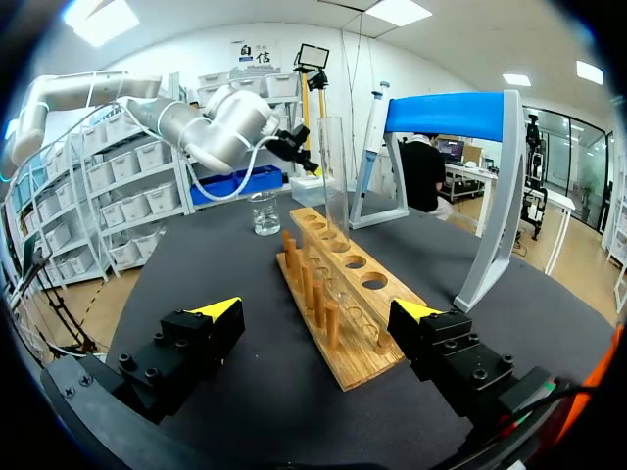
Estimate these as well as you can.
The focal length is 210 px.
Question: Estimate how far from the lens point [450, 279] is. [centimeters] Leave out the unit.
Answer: 25.5

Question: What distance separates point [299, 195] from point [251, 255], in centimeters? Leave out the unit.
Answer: 29.7

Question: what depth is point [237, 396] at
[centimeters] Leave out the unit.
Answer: 13.3

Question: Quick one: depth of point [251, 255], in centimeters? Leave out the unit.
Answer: 37.1

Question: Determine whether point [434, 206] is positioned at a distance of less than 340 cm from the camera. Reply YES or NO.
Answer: YES.

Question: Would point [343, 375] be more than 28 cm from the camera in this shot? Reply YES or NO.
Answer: NO.

